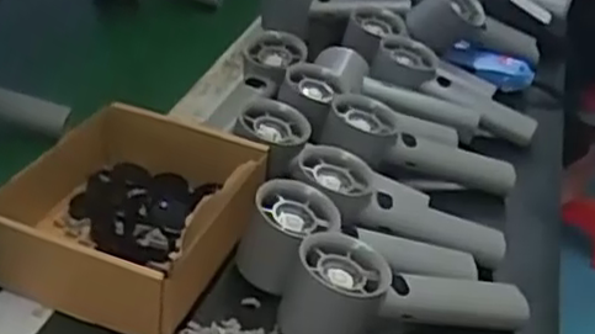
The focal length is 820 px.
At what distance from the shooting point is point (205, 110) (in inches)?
29.09

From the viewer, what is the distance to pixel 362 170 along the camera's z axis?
60.3 centimetres

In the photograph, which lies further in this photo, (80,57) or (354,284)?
(80,57)

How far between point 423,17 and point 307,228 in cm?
33.9

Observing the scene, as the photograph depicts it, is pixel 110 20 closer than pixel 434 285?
No

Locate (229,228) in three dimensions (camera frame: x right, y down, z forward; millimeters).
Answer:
(-46, 42, 556)

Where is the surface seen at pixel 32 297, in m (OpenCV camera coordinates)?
(-0.166, 0.082, 0.505)

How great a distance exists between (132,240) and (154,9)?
461 millimetres

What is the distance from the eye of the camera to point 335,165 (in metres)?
0.593

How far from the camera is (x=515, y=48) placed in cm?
87.1

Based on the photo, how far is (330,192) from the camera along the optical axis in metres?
0.558

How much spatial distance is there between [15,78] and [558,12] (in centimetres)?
69.5

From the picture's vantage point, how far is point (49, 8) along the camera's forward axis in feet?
3.318

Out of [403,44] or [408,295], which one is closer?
[408,295]

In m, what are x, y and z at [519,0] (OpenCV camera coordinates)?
(0.253, -0.190, 0.943)

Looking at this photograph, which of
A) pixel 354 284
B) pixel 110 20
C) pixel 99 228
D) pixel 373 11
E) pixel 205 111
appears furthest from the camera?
pixel 110 20

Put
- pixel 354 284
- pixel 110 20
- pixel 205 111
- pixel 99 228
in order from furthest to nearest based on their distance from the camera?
pixel 110 20 → pixel 205 111 → pixel 99 228 → pixel 354 284

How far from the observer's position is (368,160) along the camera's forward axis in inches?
24.54

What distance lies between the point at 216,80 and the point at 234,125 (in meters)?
0.184

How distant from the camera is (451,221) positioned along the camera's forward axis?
591 mm

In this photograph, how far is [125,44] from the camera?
0.987 metres

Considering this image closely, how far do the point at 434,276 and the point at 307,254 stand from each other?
0.094 m

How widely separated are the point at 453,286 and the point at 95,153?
0.280 meters
